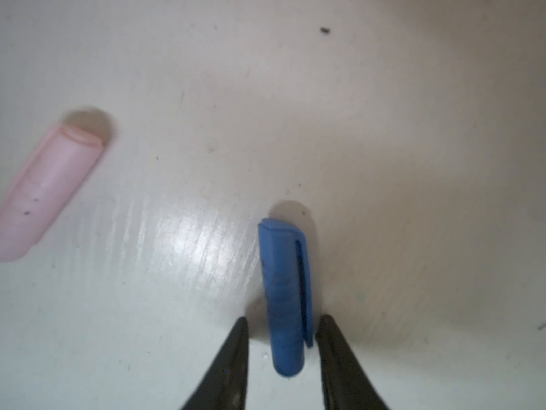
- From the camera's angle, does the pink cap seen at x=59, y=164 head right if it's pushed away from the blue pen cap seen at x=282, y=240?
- no
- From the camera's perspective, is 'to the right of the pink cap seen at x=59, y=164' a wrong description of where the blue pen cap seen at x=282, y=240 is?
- no
